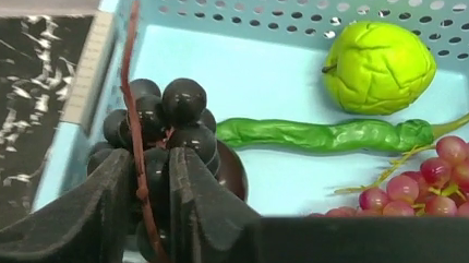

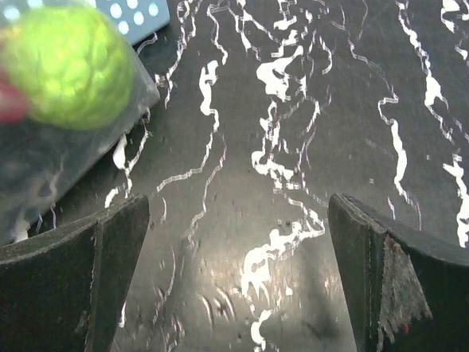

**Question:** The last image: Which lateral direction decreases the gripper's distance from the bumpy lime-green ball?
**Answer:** Left

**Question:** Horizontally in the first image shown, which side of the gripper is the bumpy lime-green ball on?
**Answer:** Right

